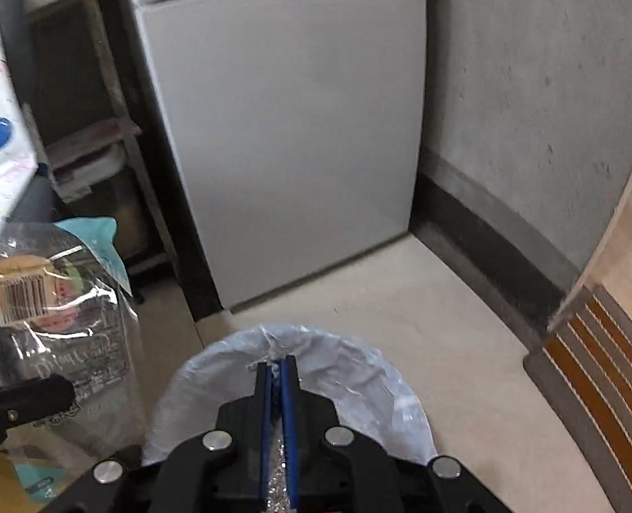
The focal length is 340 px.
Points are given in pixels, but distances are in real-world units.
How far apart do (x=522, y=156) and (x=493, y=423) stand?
20.02 inches

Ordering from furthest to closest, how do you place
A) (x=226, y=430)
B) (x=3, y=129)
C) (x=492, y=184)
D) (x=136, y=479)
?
(x=492, y=184)
(x=3, y=129)
(x=226, y=430)
(x=136, y=479)

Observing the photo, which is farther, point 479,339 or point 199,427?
point 479,339

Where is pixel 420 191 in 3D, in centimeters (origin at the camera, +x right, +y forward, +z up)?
(28.4, 88.8, 17.7)

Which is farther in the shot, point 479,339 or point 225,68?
point 479,339

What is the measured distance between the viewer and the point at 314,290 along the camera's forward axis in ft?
2.502

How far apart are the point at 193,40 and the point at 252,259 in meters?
0.416

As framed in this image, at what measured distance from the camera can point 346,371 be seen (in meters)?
0.355

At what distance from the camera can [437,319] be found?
2.300ft

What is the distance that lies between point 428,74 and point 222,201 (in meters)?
0.559

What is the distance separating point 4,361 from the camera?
132mm

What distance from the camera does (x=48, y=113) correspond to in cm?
65.9

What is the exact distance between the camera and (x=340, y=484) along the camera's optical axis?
0.066m

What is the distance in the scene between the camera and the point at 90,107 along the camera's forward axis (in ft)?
2.386

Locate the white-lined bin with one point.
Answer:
(371,387)

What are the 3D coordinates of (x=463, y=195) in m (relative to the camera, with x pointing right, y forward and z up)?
(0.356, 0.770, 0.151)

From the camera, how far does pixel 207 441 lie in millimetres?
70

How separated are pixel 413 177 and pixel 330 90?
32.7 cm
